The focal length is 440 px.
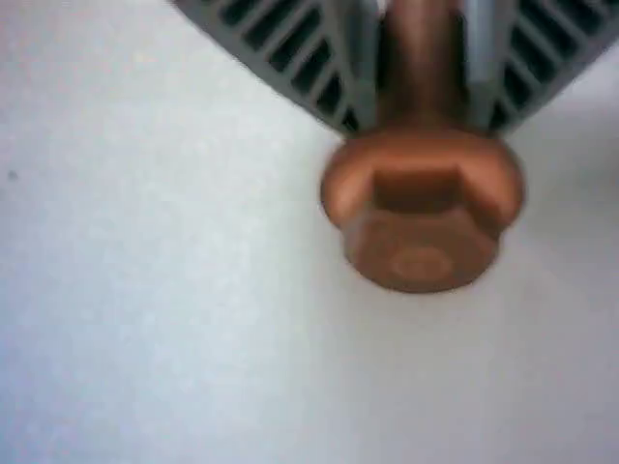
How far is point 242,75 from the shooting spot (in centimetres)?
11.3

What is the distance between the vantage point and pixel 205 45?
110 millimetres

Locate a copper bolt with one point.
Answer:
[424, 209]

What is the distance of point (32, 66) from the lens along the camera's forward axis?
0.369 ft

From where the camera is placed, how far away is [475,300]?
13.9 cm

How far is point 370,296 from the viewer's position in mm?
139
